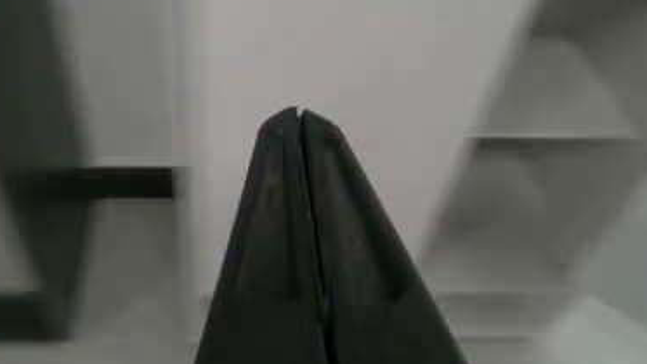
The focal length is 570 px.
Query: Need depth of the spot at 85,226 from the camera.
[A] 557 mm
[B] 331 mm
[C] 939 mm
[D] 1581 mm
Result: [C]
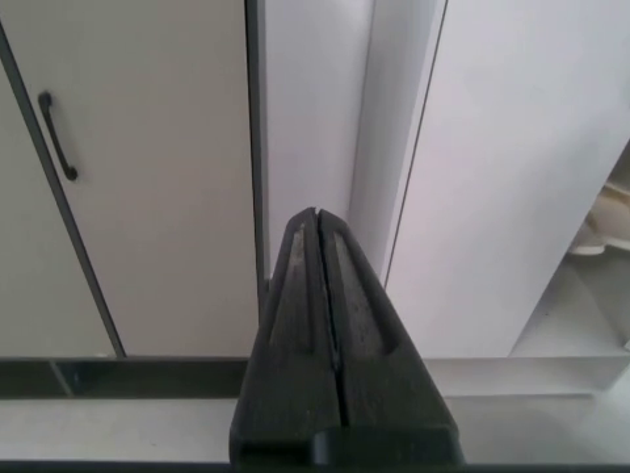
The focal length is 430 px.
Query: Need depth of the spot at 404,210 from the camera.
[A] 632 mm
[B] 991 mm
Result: [A]
